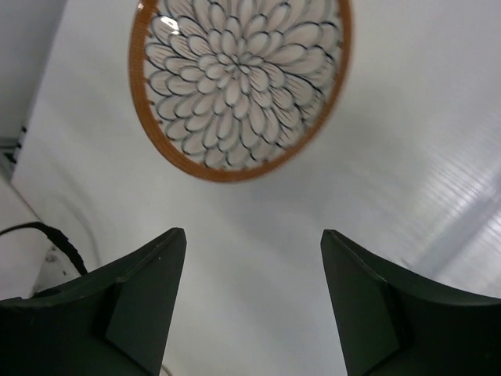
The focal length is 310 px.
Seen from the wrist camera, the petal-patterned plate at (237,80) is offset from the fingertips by 12 mm to the left.
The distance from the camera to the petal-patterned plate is 272 mm.
